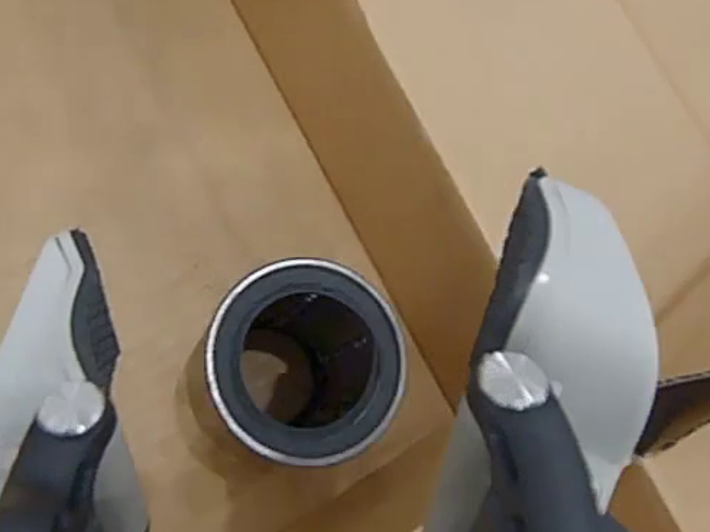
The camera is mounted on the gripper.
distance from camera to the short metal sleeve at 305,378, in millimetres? 230 millimetres
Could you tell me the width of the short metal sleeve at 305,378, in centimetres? 5.2 centimetres
